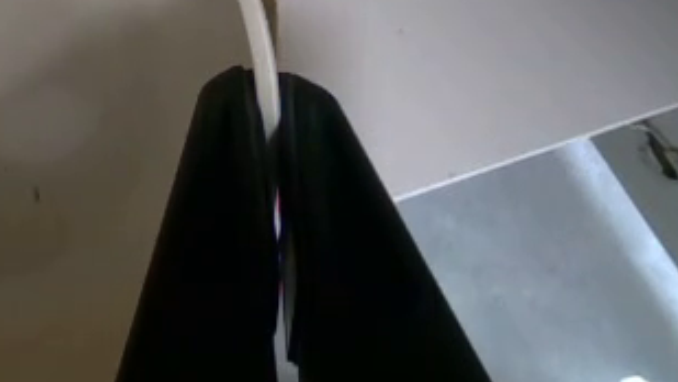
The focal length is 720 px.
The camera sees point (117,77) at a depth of 17.4 centimetres.
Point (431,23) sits 20.9 centimetres from the camera.
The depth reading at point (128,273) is 17.5 centimetres.
